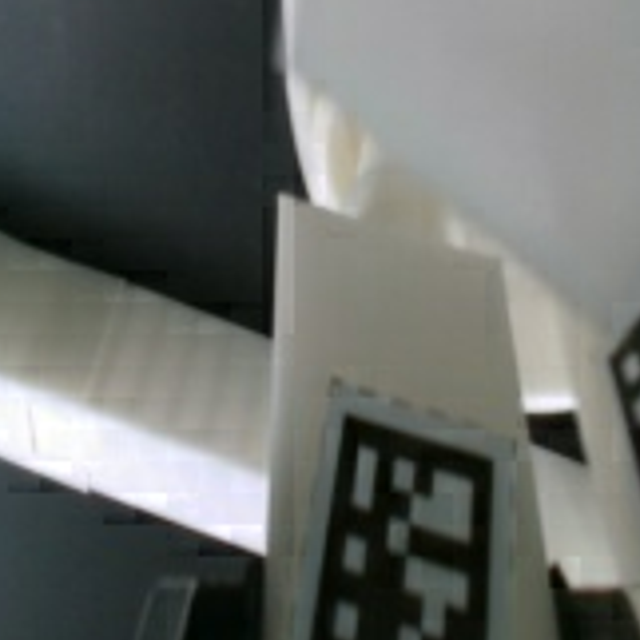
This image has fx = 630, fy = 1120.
I'd like to know which is nearer the camera: point 280,168 or point 69,534.
Options: point 280,168 | point 69,534
point 280,168
So how far away from us is point 45,351 in this picture?
Options: 15.7 inches | 7.2 inches
7.2 inches
What's the z-distance of point 256,391 from the camera?
Options: 1.2 inches | 7.4 inches | 4.0 inches | 2.2 inches
7.4 inches
